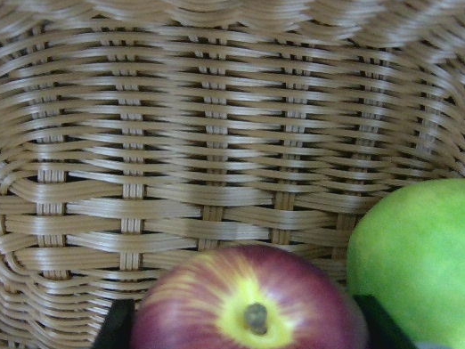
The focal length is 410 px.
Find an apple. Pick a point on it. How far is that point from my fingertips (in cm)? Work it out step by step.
Where the fingertips would meet: pixel (241, 312), depth: about 16.0 cm
Apple: pixel (249, 310), depth: about 12.4 cm
Forward = object depth - fingertip depth = 12.4 - 16.0 = -3.6 cm
Right of the fingertips: about 0.0 cm
Down from the fingertips: about -1.3 cm
Straight-line distance = sqrt(forward^2 + right^2 + down^2) = sqrt((-3.6)^2 + 0.0^2 + (-1.3)^2) = 3.8 cm
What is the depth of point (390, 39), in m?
0.159
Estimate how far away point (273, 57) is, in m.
0.165
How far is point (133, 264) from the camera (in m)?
0.186
